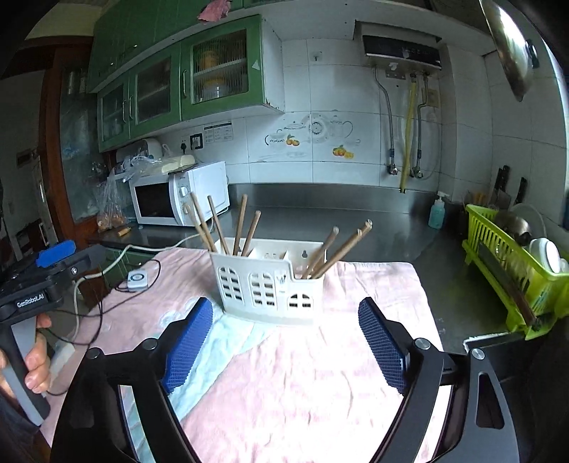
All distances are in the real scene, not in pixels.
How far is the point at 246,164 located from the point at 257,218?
89.1cm

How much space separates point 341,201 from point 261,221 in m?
0.41

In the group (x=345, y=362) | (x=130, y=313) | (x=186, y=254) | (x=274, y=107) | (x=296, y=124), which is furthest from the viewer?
(x=296, y=124)

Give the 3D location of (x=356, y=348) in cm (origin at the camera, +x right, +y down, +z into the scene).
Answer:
(12.1, 17.7, 32.3)

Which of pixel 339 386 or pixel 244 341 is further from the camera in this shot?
pixel 244 341

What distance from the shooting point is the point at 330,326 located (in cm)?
37.4

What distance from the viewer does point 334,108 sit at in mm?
863

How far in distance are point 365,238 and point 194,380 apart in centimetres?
66.8

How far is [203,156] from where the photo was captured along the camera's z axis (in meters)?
1.11

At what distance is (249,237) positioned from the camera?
310 mm

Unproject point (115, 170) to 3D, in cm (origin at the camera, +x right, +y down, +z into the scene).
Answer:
(-101.9, -43.7, 98.3)

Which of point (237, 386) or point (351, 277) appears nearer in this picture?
point (237, 386)

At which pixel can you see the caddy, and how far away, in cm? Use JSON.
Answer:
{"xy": [270, 289], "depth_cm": 35.1}

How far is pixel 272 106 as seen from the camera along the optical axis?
73.4 cm

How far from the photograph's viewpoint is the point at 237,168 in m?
1.10

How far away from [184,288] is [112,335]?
222 mm

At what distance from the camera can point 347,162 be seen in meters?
0.96

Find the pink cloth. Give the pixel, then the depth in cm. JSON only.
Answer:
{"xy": [320, 373], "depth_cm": 28.5}

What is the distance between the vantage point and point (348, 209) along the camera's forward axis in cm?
103.5
